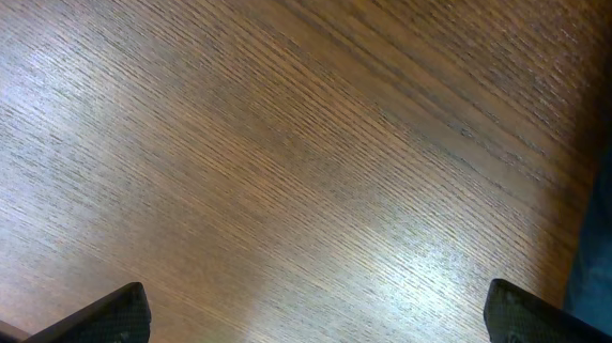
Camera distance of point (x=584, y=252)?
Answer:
Approx. 15.1 cm
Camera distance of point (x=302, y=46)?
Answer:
Approx. 13.7 cm
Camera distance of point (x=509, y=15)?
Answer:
Approx. 12.0 cm
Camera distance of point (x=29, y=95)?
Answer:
Approx. 16.7 cm
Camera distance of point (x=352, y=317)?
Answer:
Approx. 20.5 cm
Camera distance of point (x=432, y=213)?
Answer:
Approx. 16.2 cm
